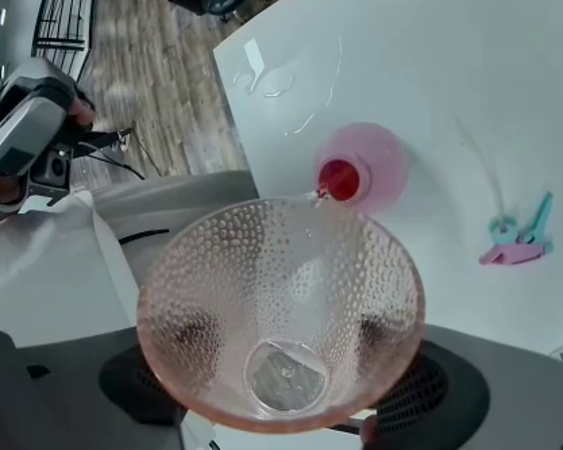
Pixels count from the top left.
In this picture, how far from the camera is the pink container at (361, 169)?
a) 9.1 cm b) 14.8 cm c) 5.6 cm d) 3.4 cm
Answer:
a
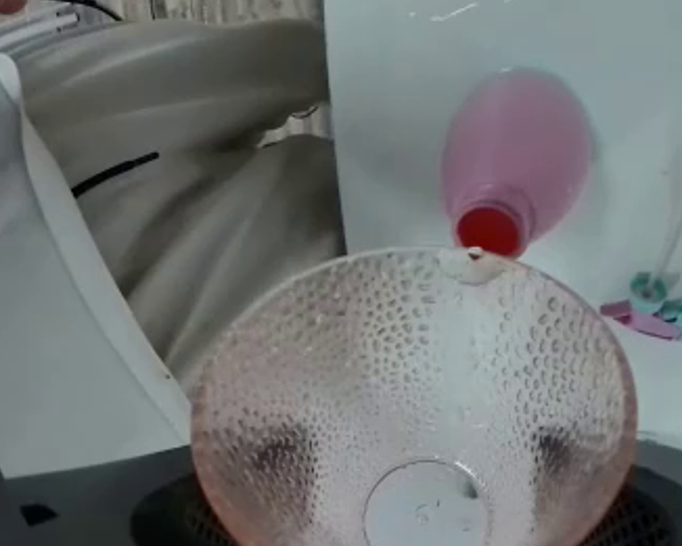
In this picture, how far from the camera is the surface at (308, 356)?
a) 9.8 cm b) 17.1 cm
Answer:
a
